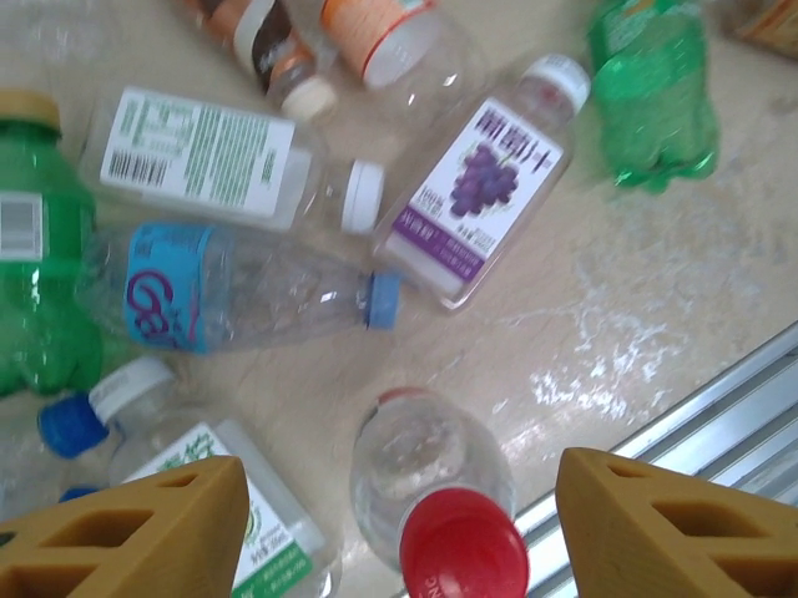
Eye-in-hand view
- three-part fingertip move to the grape-label bottle at <500, 155> (mm): 56 to the right, then 25 up, then 204 forward
- the green bottle at <51, 345> depth along approach from the gripper tips (mm): 132
- the green bottle at <51, 345> offset from gripper (L/R) (mm): 171 to the left
